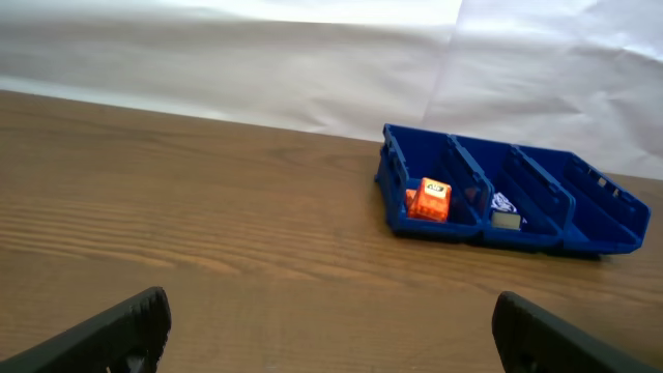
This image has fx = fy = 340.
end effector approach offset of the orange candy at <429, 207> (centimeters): 27.1
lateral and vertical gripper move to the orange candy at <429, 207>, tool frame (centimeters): 10.3 to the right / 11.9 down
